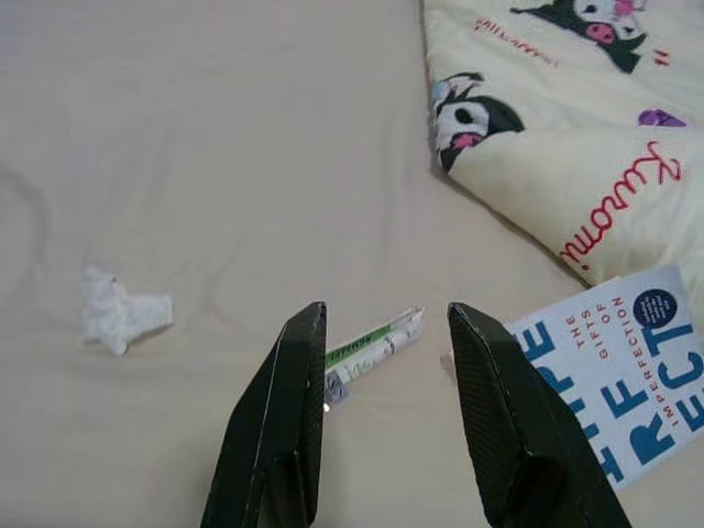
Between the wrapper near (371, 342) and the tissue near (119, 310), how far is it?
21.2 centimetres

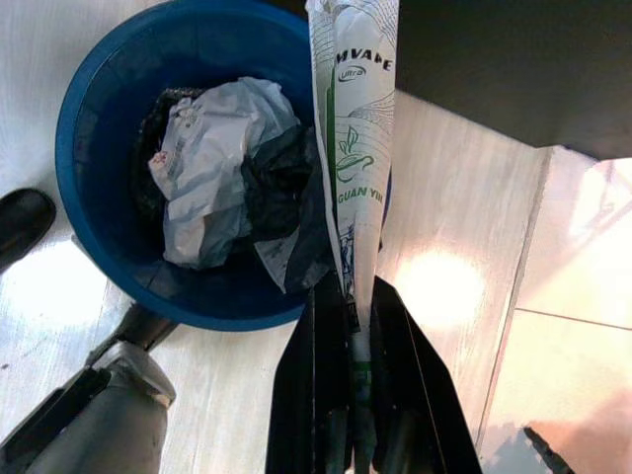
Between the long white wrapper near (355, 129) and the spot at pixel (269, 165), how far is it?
35.6 centimetres

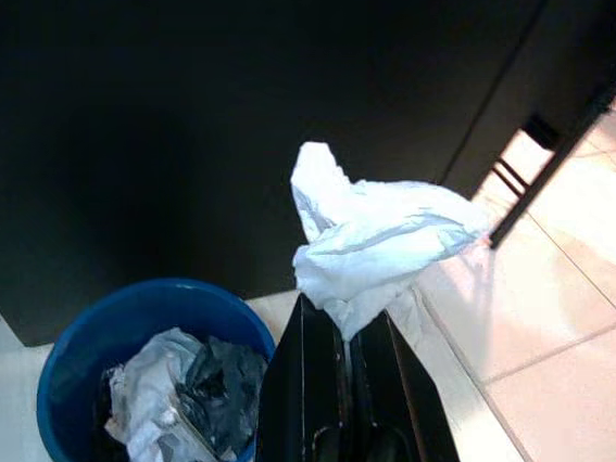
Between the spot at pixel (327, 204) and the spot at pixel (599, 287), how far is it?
133.2 centimetres

